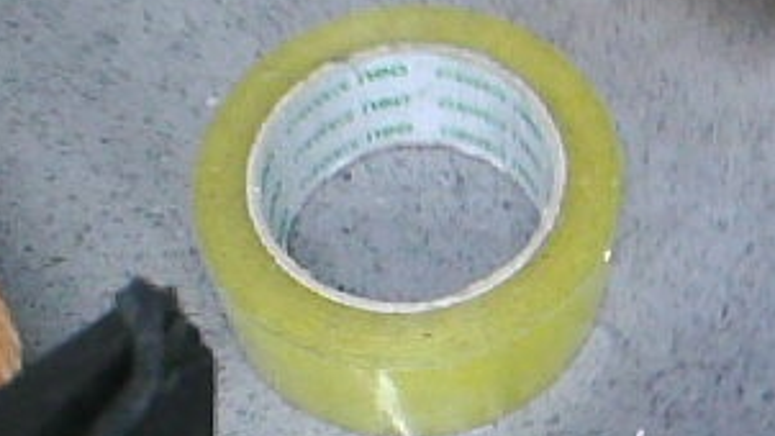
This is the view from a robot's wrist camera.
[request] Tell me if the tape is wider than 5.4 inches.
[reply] No
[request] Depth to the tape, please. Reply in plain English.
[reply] Looking through the camera, the tape is about 14.1 inches away.
